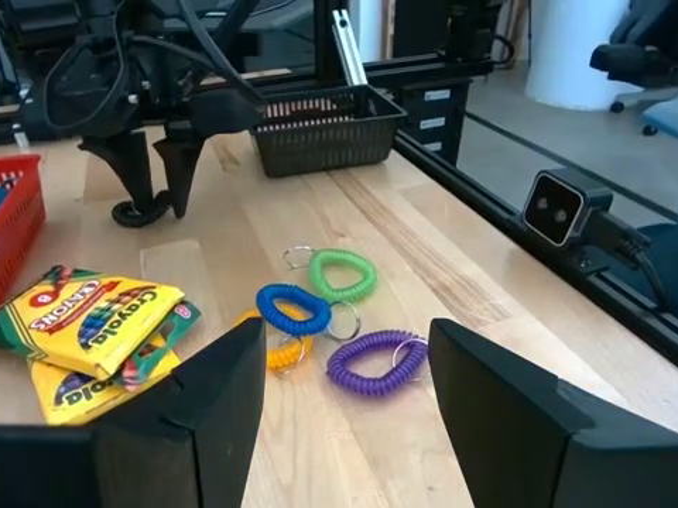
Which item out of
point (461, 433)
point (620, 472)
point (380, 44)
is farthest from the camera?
point (380, 44)

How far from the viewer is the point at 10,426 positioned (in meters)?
0.034

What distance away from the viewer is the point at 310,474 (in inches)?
8.21

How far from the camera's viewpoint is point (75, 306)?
0.846 ft

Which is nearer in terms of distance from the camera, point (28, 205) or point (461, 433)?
point (461, 433)

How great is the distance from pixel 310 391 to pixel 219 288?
107mm

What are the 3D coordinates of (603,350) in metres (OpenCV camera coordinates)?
(0.151, 0.056, 0.273)

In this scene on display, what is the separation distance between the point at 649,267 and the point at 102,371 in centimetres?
32.0

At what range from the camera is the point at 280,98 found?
0.504 metres

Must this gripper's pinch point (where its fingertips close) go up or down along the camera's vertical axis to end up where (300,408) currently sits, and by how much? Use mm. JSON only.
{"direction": "down", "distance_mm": 60}

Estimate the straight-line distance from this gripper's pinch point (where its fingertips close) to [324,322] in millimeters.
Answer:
158

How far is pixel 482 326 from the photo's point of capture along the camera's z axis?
287 mm

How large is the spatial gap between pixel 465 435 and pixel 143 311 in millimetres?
214

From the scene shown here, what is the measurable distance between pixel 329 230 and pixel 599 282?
0.192 meters

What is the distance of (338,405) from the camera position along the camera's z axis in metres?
0.238

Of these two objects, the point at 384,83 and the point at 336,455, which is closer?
the point at 336,455

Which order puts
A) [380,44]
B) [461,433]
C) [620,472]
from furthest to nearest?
[380,44] > [461,433] > [620,472]

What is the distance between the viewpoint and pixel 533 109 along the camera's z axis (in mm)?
2823

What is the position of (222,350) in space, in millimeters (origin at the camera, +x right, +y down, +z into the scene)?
(-22, 18, 83)

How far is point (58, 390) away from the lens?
222 millimetres

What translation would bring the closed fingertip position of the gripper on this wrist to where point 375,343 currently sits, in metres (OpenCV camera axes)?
(0.019, 0.032, 0.155)

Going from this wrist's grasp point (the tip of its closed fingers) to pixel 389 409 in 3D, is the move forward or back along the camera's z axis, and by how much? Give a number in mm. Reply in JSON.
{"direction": "forward", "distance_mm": 128}

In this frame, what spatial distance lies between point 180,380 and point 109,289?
0.766 ft

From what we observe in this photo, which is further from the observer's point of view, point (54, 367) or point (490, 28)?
point (490, 28)

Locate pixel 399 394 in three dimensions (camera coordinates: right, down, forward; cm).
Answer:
(3.1, 7.5, 24.5)

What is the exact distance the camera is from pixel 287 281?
318 millimetres

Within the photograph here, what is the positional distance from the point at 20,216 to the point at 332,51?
1.450ft
